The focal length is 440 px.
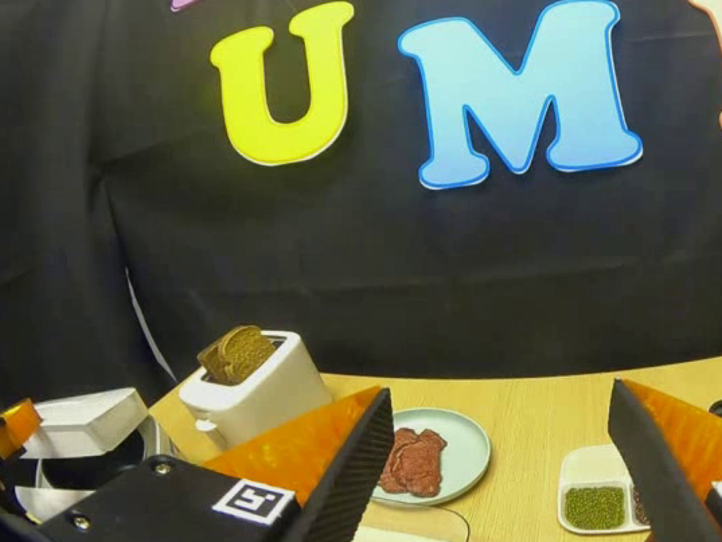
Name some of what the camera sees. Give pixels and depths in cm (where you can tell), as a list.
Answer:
- white toaster (249,393): 53.2 cm
- cooker (109,463)
- wooden table (525,417): 55.4 cm

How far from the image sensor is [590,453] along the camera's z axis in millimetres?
432

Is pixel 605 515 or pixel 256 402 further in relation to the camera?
pixel 256 402

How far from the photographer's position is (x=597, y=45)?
0.469 metres

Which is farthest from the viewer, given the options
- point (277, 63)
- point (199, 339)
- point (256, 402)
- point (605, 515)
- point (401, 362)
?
point (199, 339)

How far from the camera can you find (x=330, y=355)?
86.5 cm

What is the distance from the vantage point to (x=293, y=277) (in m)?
0.829

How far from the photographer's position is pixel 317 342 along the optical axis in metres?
0.865

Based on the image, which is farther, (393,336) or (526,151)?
(393,336)

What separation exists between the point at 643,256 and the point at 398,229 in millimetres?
395

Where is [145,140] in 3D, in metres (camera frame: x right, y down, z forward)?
(-0.526, -0.303, 0.877)

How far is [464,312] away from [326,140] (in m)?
0.402

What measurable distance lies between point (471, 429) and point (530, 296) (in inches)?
10.28

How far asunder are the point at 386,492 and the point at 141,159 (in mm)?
899

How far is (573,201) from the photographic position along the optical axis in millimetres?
567

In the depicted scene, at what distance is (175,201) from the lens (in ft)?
2.948

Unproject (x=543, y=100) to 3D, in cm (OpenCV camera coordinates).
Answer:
(25.5, -28.0, 53.5)

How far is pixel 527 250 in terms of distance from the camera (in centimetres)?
62.5
